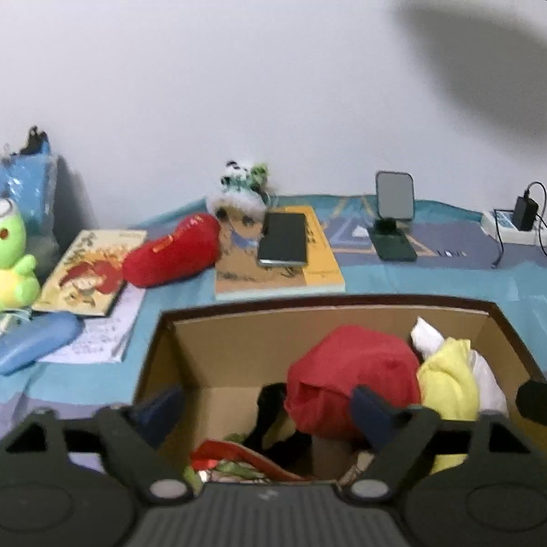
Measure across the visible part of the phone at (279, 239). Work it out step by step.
Real size: about 7.2 cm
Endpoints: (260, 239), (306, 239)
Size in pixels = 306 - 260 = 46 px
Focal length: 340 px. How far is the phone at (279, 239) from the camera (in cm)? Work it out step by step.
Distance from the camera = focal length * real size / size in pixels = 340 * 7.2 / 46 = 53.2 cm
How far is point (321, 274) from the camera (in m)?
0.467
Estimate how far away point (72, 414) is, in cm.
31.8
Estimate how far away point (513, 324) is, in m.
0.392
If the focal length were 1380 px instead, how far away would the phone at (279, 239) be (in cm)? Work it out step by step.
Distance from the camera = focal length * real size / size in pixels = 1380 * 7.2 / 46 = 216.0 cm
